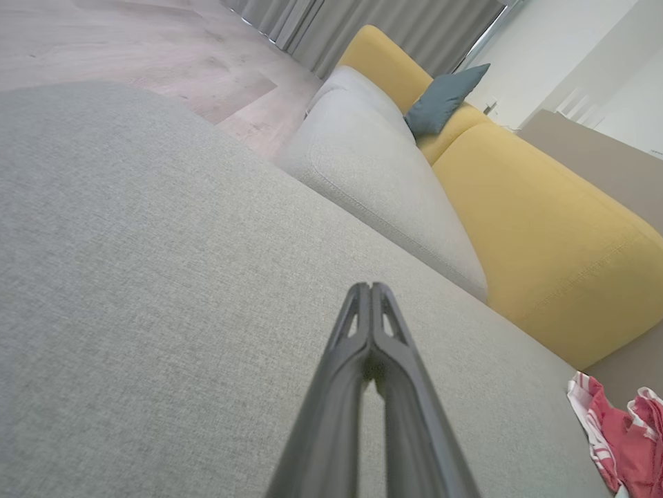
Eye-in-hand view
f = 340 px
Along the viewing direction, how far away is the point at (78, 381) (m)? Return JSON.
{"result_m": 0.163}

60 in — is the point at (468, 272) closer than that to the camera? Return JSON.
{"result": true}

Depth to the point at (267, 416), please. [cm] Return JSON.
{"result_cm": 19.8}

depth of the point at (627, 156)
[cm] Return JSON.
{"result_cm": 106.5}

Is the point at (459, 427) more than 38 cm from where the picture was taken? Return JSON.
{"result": false}

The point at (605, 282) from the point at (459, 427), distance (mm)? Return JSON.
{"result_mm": 613}

